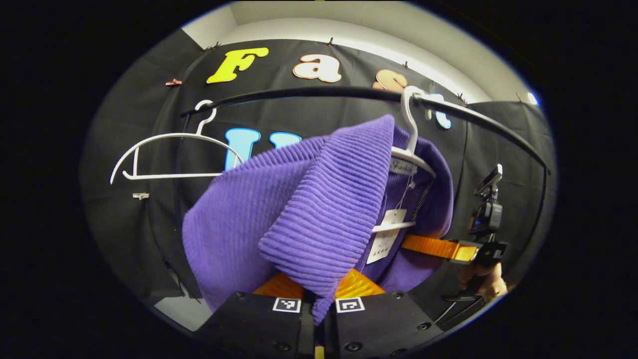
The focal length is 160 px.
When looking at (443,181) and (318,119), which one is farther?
(318,119)

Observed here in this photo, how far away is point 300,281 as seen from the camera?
2.43 inches

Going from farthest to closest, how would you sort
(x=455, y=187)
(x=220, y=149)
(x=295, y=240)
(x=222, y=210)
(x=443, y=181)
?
(x=455, y=187), (x=220, y=149), (x=443, y=181), (x=222, y=210), (x=295, y=240)

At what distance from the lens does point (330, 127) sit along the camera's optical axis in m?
0.627

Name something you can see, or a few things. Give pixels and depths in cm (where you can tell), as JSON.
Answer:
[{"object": "black rail", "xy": [319, 93], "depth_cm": 16.7}, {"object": "purple ribbed sweater", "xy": [303, 210], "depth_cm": 7.3}, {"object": "paper tag", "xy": [387, 236]}, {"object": "empty white hanger", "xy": [167, 156]}, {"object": "black cloth wall", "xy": [150, 210]}]

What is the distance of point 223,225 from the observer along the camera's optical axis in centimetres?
9.2

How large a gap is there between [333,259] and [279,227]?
0.100 feet

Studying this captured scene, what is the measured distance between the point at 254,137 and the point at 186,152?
1.278 feet

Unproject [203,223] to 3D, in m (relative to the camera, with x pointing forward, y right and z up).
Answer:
(0.090, -0.084, -0.034)

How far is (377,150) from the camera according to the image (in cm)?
9.5

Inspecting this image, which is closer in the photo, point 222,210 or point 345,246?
point 345,246

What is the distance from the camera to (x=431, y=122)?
654 millimetres

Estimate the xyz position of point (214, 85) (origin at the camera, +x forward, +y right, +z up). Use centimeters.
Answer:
(52.8, -52.8, 55.2)

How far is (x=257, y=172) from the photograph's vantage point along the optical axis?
0.333ft

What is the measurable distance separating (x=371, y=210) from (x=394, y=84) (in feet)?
2.971

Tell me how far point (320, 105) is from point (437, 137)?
2.137 ft

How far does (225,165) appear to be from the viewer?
0.596m

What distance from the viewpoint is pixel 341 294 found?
0.070 m
